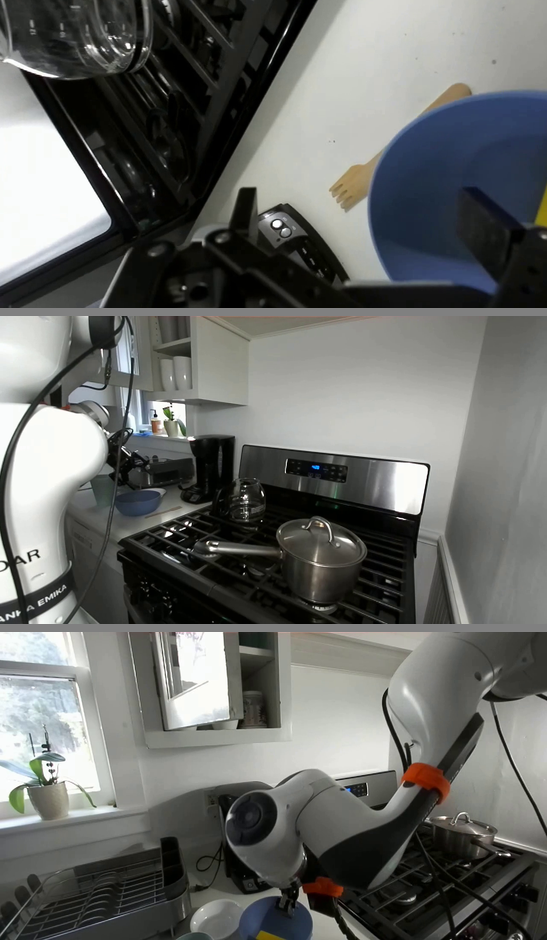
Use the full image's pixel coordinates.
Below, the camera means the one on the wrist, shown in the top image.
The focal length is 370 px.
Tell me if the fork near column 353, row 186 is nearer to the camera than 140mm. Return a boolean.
false
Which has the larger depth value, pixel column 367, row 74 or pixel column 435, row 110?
pixel column 367, row 74
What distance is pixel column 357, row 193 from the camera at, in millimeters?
343mm
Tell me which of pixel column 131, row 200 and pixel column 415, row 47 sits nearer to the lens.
pixel column 415, row 47
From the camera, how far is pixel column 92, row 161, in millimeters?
536mm
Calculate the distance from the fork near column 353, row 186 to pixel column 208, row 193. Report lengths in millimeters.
252mm
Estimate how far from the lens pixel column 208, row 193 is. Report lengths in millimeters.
531mm
